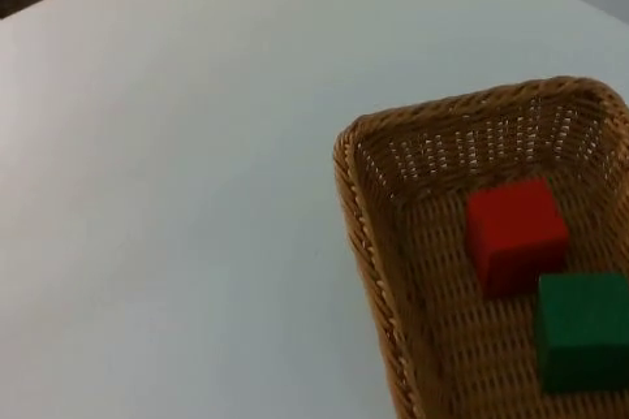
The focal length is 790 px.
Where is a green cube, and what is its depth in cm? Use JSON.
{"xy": [589, 337], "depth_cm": 41.3}
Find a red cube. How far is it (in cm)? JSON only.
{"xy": [516, 228], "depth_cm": 45.9}
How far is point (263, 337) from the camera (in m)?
0.496
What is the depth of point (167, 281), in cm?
52.6
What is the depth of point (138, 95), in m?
0.641
